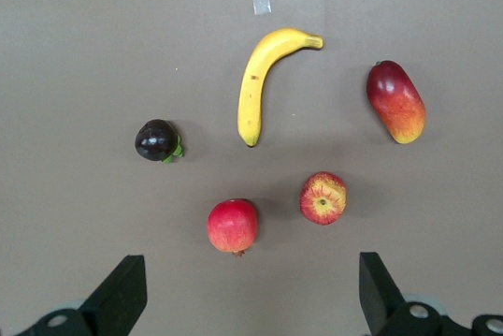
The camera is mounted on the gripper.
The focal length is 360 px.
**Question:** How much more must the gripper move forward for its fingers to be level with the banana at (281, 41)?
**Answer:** 35.6 cm

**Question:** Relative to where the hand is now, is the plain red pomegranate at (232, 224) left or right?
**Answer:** Left

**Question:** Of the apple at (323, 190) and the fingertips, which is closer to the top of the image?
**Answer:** The apple at (323, 190)

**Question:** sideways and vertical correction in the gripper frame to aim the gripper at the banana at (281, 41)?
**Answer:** Right: 1.5 cm / up: 14.7 cm

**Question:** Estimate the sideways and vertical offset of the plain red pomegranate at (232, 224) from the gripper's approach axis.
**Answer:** Left: 5.6 cm / down: 11.3 cm

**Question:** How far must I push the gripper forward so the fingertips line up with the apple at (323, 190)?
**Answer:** 33.8 cm

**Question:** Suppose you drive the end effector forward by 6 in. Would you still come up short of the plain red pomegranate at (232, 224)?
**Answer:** Yes

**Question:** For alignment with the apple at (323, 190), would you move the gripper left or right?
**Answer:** Right

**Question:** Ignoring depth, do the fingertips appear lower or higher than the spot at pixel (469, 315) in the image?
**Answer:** Higher

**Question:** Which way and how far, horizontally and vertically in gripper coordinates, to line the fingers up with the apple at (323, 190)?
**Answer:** Right: 7.4 cm / down: 5.9 cm

